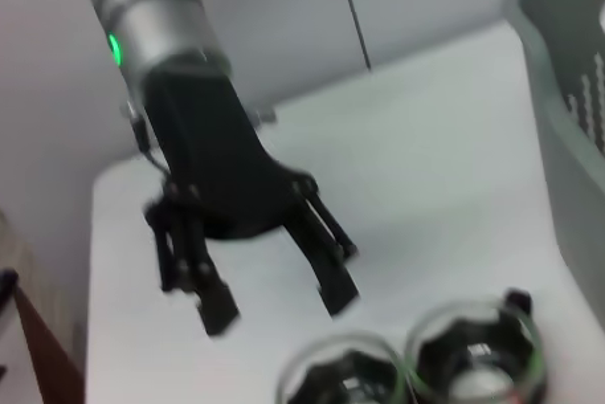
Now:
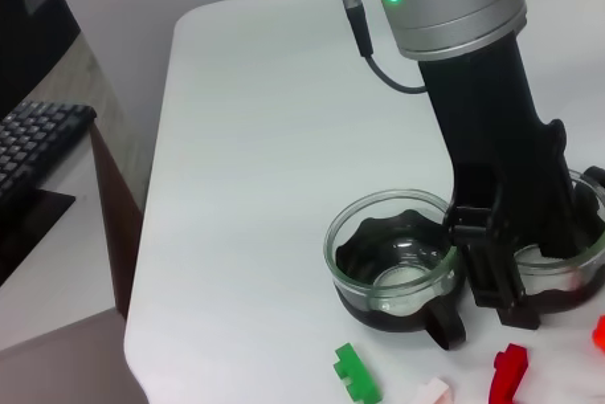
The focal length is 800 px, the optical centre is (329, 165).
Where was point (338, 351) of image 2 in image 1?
out of view
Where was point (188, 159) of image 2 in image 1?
[125, 323]
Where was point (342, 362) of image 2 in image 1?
out of view
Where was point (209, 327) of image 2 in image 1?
out of view
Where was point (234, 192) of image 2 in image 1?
[176, 352]
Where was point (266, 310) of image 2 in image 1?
out of view
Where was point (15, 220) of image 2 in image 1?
out of view
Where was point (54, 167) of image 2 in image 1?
out of view
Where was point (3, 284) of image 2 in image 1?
out of view
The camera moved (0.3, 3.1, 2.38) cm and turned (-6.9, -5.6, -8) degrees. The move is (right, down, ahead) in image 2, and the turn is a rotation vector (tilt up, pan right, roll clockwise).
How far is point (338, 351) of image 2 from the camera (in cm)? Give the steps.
Match in image 1: out of view, so can't triangulate
Depth by eye: about 42.5 cm
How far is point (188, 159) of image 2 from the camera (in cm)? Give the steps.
Match in image 1: (125, 323)
Lens distortion: small
With the camera's turn undone = (125, 323) rotated by (6.9, 5.6, 8) degrees = (196, 199)
Disparity in y = 199 - 159 = 40 px
Pixels from centre = 199 - 165 = 34 px
Depth = (focal length * move down - pixels from centre * move ahead) / disparity = (800 * 3.1 - 34 * 2.38) / 40 = (2480 - 80.92) / 40 = 2399.08 / 40 = 60.0 cm
